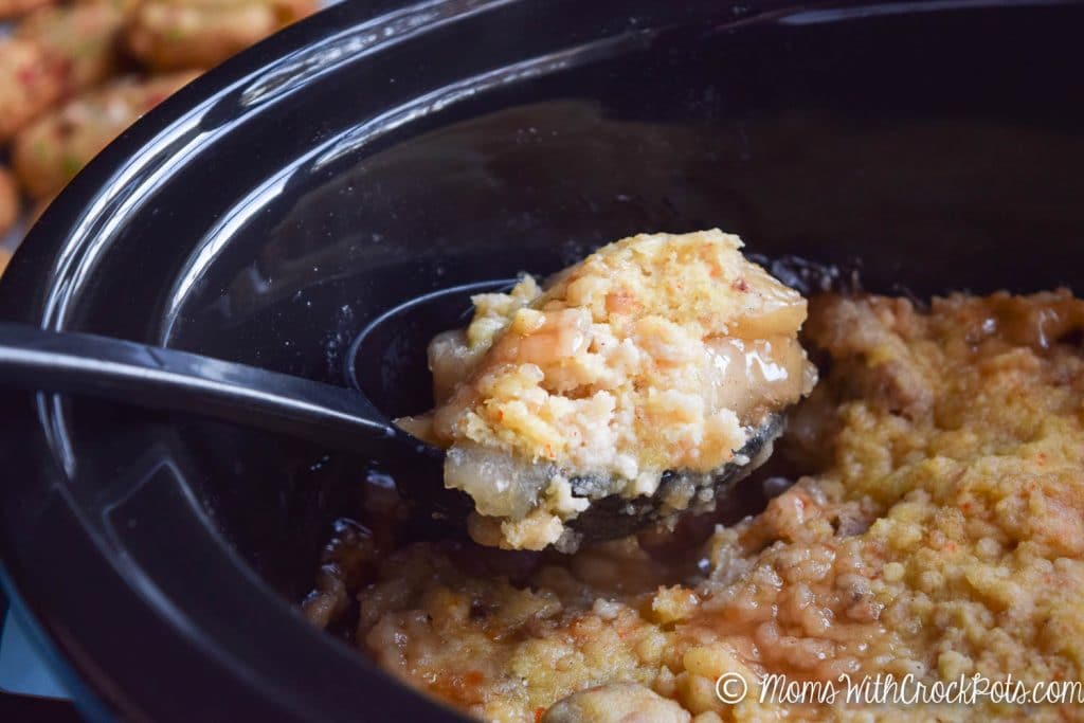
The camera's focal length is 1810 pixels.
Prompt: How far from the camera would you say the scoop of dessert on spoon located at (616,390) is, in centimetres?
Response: approx. 38.4 cm

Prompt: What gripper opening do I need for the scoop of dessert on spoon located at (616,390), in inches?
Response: approx. 2.3 in

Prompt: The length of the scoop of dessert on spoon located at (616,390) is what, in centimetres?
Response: approx. 8.5 cm

